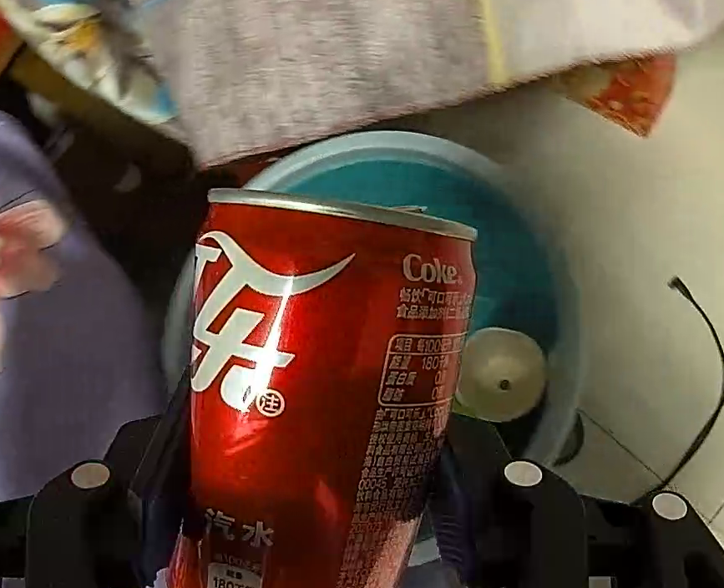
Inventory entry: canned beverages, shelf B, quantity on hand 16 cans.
Distance, the spot at pixel (716, 119) to the red Coke can at (316, 423)?

790mm.

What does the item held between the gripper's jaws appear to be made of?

Thin metal

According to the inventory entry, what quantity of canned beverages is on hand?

The quantity on hand is 16 cans.

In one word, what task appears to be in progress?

Disposal

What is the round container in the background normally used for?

It is normally used for holding items such as discarded waste.

